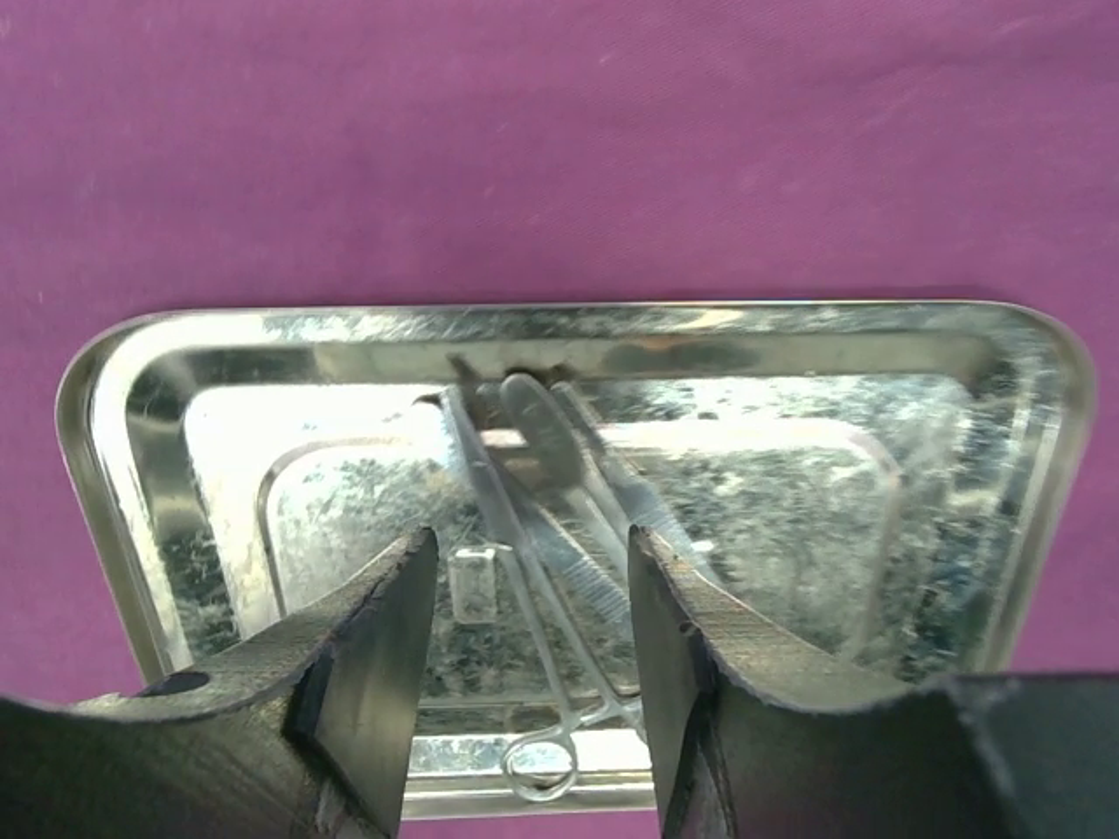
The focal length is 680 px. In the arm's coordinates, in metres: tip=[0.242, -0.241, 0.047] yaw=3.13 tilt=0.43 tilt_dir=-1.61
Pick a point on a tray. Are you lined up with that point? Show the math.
Tray: pixel (577, 320)
Spot straight below the gripper: (536, 472)
Gap right in the picture ≈ 0.011 m
Gap up in the picture ≈ 0.040 m
Picture right, in the arm's axes = (cos(yaw), sin(yaw)) = (cos(3.13), sin(3.13)) = (-1.000, 0.012)
Picture up, in the arm's axes = (-sin(yaw), cos(yaw)) = (-0.012, -1.000)
Move = gap right × picture right + gap up × picture up = 0.011 × (-1.000, 0.012) + 0.040 × (-0.012, -1.000) = (-0.011, -0.040) m
Target = tip + move = (0.242, -0.241) + (-0.011, -0.040) = (0.231, -0.281) m
Distance to move = √((-0.011)² + (-0.040)²) = 0.041 m
Lined up (within 0.02 m)? 0.041 ≥ 0.02, so no
